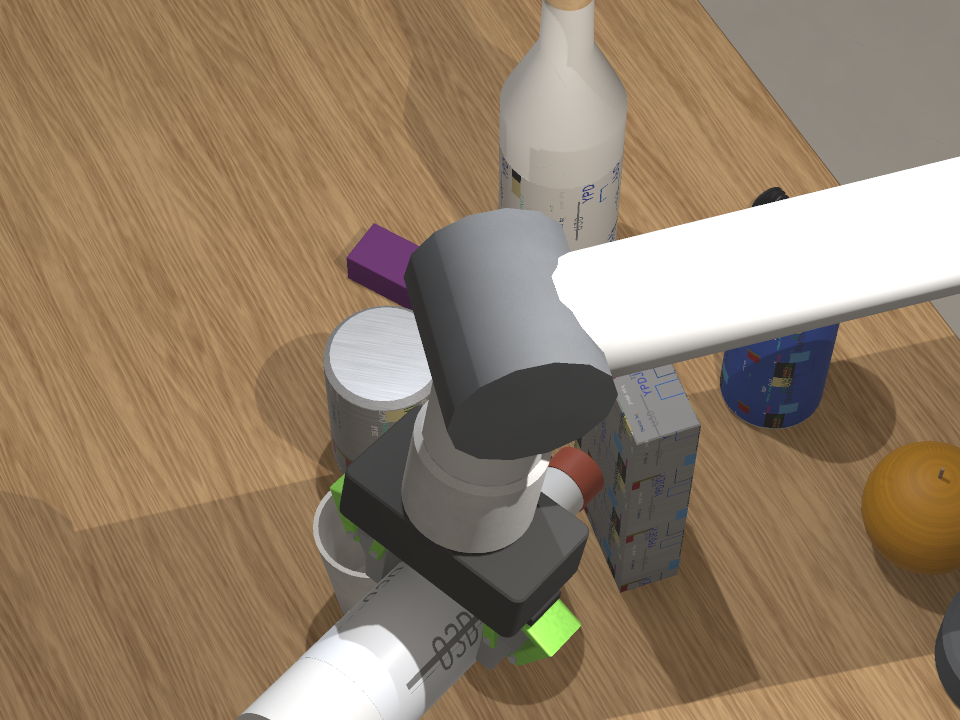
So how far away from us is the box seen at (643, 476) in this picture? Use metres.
about 1.27 metres
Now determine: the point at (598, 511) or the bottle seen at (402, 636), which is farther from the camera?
the point at (598, 511)
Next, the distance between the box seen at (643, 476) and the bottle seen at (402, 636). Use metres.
about 0.25 metres
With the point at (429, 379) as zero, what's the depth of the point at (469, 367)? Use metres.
about -0.44 metres
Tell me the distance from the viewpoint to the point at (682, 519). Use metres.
about 1.34 metres
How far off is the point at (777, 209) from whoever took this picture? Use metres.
about 0.93 metres
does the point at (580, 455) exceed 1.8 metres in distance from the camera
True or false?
false
